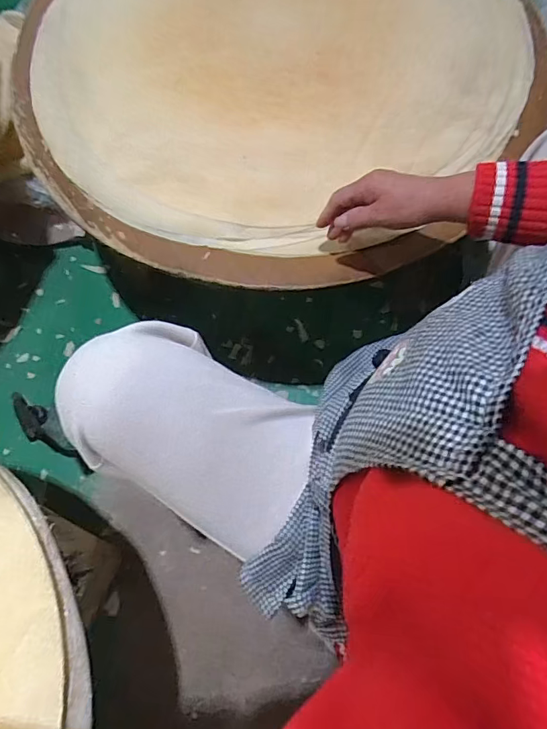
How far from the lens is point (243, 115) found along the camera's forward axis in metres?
0.568

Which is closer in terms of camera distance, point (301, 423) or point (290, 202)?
point (301, 423)

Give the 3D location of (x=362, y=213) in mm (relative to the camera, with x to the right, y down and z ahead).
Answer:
(91, -154, 464)

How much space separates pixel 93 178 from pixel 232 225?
0.635 feet

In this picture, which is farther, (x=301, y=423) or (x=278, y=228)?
(x=278, y=228)

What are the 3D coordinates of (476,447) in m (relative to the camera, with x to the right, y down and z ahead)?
(0.078, 0.032, 0.181)

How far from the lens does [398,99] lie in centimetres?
56.4

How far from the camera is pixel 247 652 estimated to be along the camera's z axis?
729 mm

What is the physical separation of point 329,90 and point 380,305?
0.399 meters

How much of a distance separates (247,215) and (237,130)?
0.112m

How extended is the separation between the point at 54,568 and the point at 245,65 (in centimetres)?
63.2

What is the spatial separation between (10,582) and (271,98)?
1.991ft

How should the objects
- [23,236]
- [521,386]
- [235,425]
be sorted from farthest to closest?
[23,236] → [235,425] → [521,386]

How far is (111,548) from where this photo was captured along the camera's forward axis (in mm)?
681

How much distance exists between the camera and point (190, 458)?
38.5 cm

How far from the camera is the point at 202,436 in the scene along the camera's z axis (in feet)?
1.286

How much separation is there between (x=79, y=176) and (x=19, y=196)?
0.360m

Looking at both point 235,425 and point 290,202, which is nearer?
point 235,425

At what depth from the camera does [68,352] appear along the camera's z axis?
0.856m

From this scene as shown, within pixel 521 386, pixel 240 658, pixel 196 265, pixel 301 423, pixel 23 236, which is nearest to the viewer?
pixel 521 386

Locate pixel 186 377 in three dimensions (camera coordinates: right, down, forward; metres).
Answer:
(-0.077, 0.011, 0.408)

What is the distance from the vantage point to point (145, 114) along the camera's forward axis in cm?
56.9

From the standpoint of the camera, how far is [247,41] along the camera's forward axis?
0.623 meters
